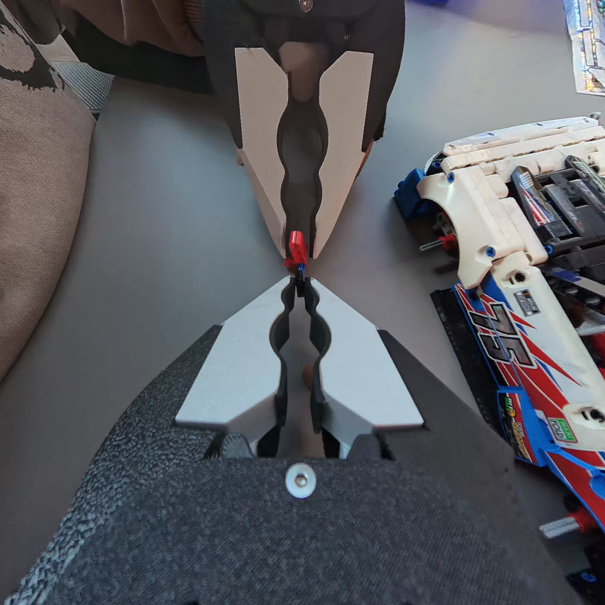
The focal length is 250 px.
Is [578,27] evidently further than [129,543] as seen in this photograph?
Yes

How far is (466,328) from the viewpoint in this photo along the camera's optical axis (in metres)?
0.16

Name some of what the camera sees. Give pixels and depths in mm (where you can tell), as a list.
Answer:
- printed paper sheet (589,49): 239 mm
- thin black plastic pin (299,286)
- car (507,294): 128 mm

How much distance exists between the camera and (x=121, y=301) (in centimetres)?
16.6

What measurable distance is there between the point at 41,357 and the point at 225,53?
0.20 meters

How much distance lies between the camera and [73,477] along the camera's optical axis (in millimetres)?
136

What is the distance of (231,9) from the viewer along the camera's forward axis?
0.11m

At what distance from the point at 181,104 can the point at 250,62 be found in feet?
0.45

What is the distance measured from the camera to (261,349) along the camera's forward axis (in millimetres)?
85

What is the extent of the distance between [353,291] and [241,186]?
11.7cm

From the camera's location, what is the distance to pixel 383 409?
0.07 meters

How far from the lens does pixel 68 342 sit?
0.16 metres

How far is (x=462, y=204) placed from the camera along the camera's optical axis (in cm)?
13.7

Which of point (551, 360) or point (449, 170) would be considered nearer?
point (551, 360)

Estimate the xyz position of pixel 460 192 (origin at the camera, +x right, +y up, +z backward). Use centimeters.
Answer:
(8.6, 6.0, -13.8)

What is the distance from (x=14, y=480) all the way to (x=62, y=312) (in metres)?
0.09

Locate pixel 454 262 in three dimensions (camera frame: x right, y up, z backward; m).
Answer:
(0.105, 0.028, -0.175)

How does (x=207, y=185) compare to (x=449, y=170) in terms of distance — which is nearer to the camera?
(x=449, y=170)
